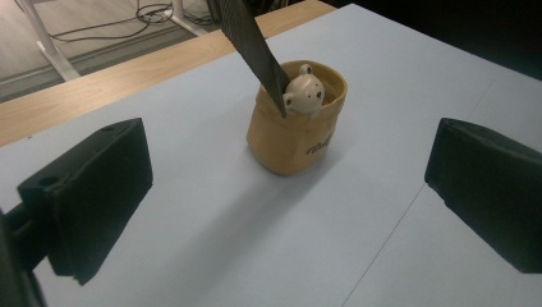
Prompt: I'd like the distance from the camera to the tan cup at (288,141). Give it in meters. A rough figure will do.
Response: 0.23 m

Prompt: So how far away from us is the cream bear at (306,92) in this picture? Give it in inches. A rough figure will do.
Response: 7 in

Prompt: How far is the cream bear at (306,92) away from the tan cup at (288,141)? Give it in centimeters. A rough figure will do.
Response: 5 cm

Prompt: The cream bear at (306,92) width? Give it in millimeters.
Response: 26 mm

